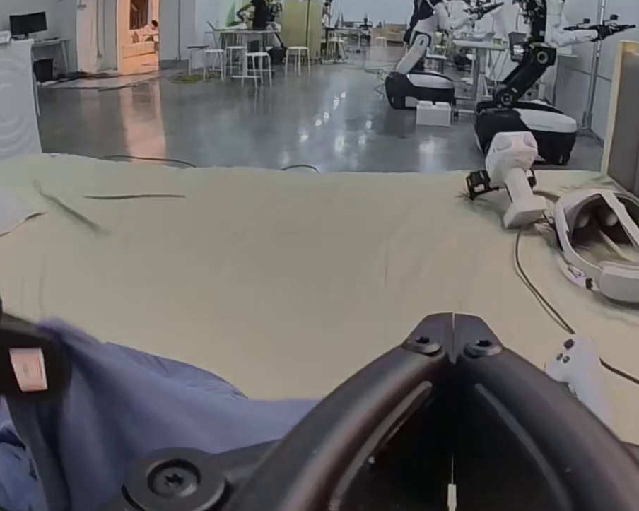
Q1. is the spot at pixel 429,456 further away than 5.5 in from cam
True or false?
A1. false

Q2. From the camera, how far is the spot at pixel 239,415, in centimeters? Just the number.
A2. 41.4

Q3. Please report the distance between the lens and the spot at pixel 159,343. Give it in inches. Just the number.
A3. 20.3

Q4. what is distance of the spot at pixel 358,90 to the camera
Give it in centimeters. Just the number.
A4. 462.1

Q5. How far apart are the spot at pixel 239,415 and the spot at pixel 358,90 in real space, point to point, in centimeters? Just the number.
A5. 475.8

